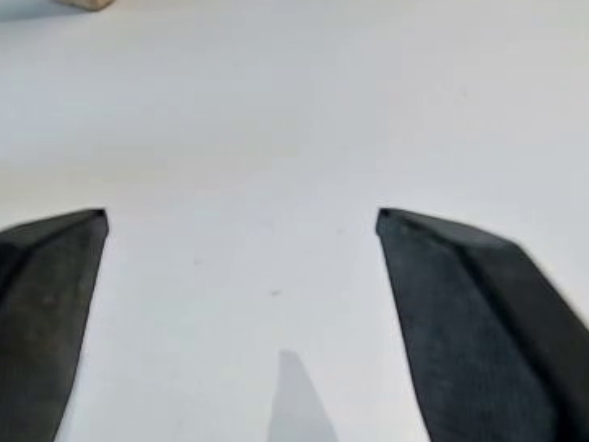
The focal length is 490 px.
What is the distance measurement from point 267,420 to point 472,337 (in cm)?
6.5

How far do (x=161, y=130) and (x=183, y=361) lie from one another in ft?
0.318

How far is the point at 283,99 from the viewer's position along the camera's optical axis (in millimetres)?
204

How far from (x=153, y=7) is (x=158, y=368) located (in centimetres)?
20.9

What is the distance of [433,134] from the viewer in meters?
0.194

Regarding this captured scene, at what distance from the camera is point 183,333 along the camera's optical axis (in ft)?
0.428

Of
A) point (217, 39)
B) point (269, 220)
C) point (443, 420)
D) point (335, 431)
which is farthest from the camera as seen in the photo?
point (217, 39)

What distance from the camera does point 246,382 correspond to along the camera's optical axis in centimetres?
12.3

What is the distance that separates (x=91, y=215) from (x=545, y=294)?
0.074 meters

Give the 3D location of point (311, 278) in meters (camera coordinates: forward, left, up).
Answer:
(0.145, -0.005, -0.017)

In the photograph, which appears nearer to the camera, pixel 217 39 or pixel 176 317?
pixel 176 317

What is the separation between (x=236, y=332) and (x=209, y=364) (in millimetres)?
12

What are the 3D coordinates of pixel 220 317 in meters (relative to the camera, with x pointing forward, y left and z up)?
(0.135, 0.020, -0.027)

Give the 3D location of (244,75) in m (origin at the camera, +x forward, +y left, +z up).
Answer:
(0.216, 0.022, 0.064)

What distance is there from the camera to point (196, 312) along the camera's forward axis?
5.31 inches

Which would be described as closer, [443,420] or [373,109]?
[443,420]

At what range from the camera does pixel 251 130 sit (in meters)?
0.189

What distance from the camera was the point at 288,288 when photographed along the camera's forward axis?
142 mm

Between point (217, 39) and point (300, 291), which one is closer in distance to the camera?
point (300, 291)

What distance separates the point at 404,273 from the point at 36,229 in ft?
0.212

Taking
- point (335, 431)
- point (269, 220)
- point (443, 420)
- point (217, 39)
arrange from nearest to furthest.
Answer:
1. point (443, 420)
2. point (335, 431)
3. point (269, 220)
4. point (217, 39)

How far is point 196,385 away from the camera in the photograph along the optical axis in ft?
0.399

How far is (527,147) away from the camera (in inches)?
7.51
